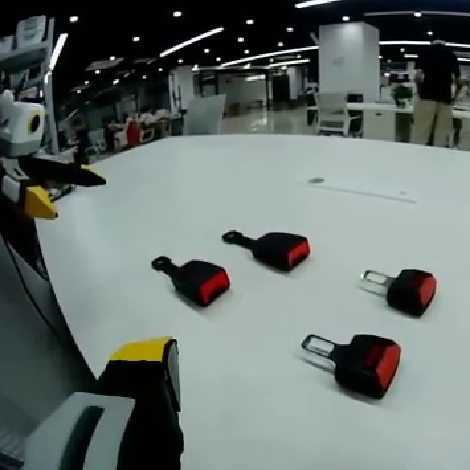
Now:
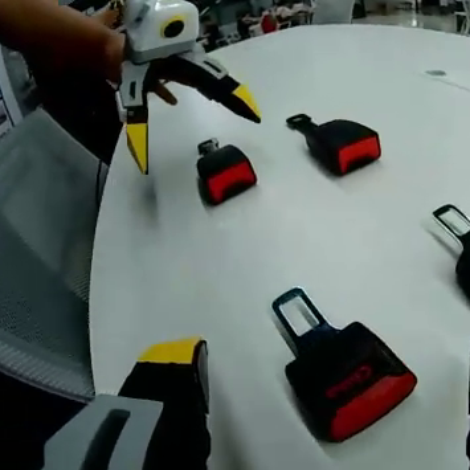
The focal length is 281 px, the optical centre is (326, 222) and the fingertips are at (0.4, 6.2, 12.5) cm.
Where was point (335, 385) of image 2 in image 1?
[367, 358]
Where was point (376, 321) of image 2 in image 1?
[366, 331]
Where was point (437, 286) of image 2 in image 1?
[378, 311]
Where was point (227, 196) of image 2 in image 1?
[212, 298]
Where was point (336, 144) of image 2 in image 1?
[283, 250]
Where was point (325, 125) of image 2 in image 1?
[262, 238]
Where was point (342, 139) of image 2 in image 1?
[284, 246]
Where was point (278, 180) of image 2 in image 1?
[243, 282]
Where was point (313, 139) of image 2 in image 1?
[254, 249]
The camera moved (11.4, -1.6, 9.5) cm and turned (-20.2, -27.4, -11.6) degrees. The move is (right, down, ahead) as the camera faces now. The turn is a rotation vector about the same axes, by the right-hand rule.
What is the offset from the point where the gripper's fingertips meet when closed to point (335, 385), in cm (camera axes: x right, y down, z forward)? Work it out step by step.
Same point in image 1: (367, 358)
Lens distortion: noticeable, but triangulation still works here
Corrected for the turn = (367, 358) rotated by (20.2, 27.4, 11.6) degrees = (490, 282)
Disparity in x = 490 - 335 = 155 px
Pixels from centre = 490 - 326 = 164 px
Depth = (focal length · move right - pixels from centre · move ahead) / disparity = (281 · 11.4 - 164 · 9.5) / 155 = (3203.4 - 1558) / 155 = 1645.4 / 155 = 10.6 cm
Right of the camera ≈ 0.4 cm
Down from the camera ≈ 7.0 cm
From the fingertips = (right, down, depth) - fingertips = (0.4, 7.0, 10.6) - (0.4, 6.2, 12.5) = (0.0, 0.8, -1.9) cm
Would the fingertips close on that exact spot? yes
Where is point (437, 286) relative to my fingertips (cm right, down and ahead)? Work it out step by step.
Same point in image 1: (378, 311)
Lens distortion: noticeable, but triangulation still works here
Corrected for the turn = (378, 311) rotated by (20.2, 27.4, 11.6) degrees = (522, 241)
Disparity in x = 522 - 437 = 85 px
Pixels from centre = 522 - 326 = 196 px
Depth = (focal length · move right - pixels from centre · move ahead) / disparity = (281 · 11.4 - 196 · 9.5) / 85 = (3203.4 - 1862) / 85 = 1341.4 / 85 = 15.8 cm
Right of the camera ≈ 6.7 cm
Down from the camera ≈ 3.9 cm
From the fingertips = (right, down, depth) - fingertips = (6.7, 3.9, 15.8) - (0.4, 6.2, 12.5) = (6.3, -2.3, 3.3) cm
Would the fingertips close on that exact spot? no
